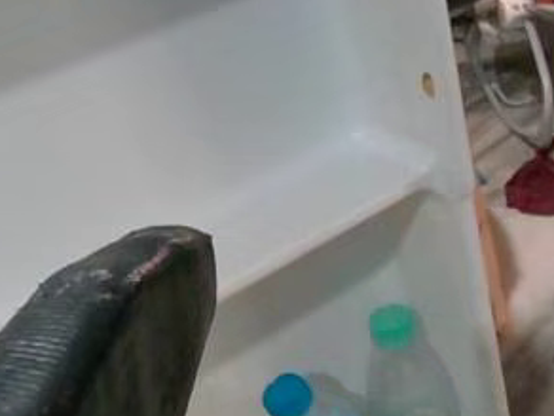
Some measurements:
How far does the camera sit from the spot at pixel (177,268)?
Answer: 9 cm
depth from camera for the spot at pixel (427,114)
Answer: 43 cm
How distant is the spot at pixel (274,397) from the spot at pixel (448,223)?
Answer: 16 cm
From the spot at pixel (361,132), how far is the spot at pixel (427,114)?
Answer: 6 cm
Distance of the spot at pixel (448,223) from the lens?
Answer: 47 cm
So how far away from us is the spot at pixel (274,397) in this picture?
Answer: 51 cm
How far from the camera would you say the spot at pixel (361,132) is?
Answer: 49 cm
